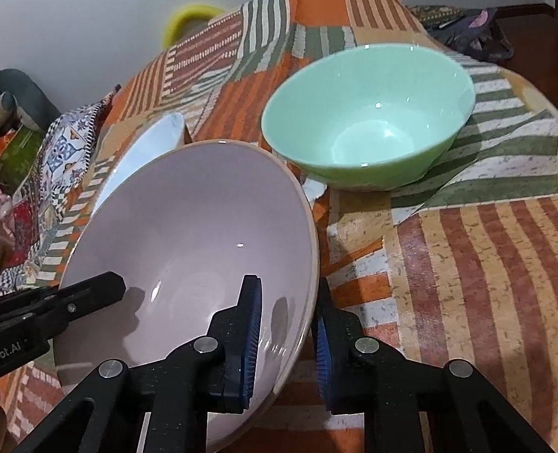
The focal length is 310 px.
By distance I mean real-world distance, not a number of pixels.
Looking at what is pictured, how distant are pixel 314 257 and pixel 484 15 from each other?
1393 mm

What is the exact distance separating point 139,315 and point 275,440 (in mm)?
108

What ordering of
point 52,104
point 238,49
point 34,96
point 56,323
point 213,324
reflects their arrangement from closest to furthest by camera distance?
1. point 213,324
2. point 56,323
3. point 238,49
4. point 34,96
5. point 52,104

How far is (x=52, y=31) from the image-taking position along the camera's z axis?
973mm

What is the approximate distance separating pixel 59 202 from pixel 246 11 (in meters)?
0.588

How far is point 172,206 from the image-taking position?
7.13 inches

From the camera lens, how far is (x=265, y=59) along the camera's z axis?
0.388m

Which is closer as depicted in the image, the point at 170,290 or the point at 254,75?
the point at 170,290

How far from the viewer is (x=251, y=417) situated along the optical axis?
8.5 centimetres

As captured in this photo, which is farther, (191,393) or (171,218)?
(171,218)

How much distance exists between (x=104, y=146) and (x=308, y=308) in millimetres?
621

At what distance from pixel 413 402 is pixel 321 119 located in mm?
217

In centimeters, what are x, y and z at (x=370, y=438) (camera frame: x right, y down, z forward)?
(2.0, 4.6, 5.3)

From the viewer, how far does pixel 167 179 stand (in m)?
0.177

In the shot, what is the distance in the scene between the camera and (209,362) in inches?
2.93

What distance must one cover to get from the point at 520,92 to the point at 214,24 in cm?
61.7

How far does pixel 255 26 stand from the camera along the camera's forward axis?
0.494 metres

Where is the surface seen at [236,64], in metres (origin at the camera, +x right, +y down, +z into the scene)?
(-0.072, -0.268, 0.461)

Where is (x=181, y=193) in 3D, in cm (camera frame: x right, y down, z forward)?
(-5.8, -1.9, 17.8)

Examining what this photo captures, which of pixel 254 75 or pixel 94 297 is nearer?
pixel 94 297

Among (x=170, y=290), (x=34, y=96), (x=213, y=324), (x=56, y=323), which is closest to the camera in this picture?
(x=213, y=324)

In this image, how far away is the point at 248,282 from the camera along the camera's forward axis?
112 millimetres

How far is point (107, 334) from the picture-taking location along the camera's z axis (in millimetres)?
155
